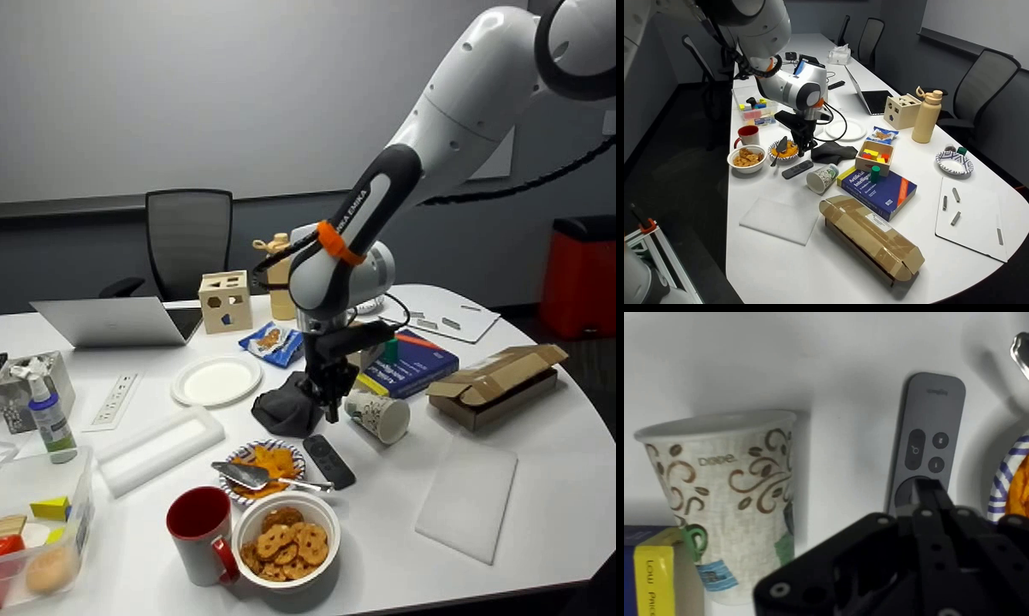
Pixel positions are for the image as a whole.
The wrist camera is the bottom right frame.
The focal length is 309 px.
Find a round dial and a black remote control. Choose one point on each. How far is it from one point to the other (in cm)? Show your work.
Round dial: at (902, 493), depth ≈ 24.8 cm
Black remote control: at (935, 409), depth ≈ 23.9 cm
Offset across the image ≈ 7.0 cm
Depth offset = 24.8 − 23.9 = 0.9 cm
Total distance = √(offset across the image² + depth offset²) = √(7.0² + 0.9²) = 7.1 cm
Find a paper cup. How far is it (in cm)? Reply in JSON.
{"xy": [737, 493], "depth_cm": 17.0}
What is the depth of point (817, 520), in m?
0.253
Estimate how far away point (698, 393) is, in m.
0.227
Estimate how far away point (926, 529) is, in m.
0.114
